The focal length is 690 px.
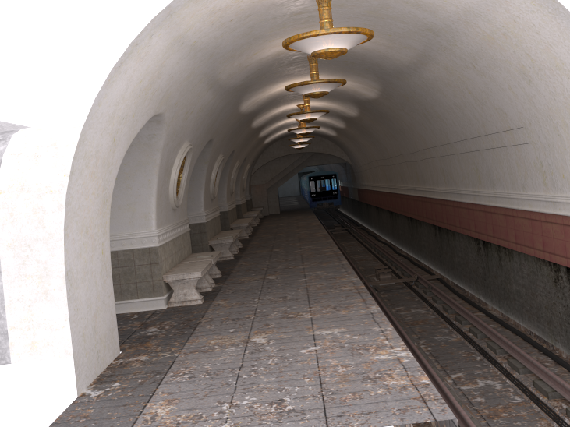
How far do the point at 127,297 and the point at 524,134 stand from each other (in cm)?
637

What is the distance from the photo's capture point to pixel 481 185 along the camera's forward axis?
40.8 ft

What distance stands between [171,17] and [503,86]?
15.6ft

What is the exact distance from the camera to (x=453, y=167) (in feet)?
46.7

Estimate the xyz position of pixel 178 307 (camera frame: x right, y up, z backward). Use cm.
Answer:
(-164, -145, -1080)

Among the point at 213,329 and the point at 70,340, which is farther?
the point at 213,329

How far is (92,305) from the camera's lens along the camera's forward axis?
718 cm

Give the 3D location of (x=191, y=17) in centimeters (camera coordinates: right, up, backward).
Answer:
(-98, 205, -714)

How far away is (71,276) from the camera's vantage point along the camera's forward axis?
260 inches

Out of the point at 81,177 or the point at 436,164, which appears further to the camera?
the point at 436,164

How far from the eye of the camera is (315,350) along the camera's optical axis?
725 centimetres

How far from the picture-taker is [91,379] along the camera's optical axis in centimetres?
694

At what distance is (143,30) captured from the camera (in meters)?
6.36

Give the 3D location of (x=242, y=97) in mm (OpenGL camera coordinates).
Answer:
(-898, 2423, -14387)

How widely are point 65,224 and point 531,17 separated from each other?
5038 mm

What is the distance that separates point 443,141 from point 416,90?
161 centimetres

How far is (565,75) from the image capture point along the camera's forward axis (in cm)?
733

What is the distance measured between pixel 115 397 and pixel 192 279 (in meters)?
4.60

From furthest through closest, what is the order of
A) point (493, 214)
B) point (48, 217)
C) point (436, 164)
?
point (436, 164) > point (493, 214) > point (48, 217)

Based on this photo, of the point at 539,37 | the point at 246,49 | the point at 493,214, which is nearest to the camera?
the point at 539,37

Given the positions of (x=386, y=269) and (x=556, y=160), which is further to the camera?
(x=386, y=269)

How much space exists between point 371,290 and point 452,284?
7.05 ft

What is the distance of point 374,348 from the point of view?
7.05 meters
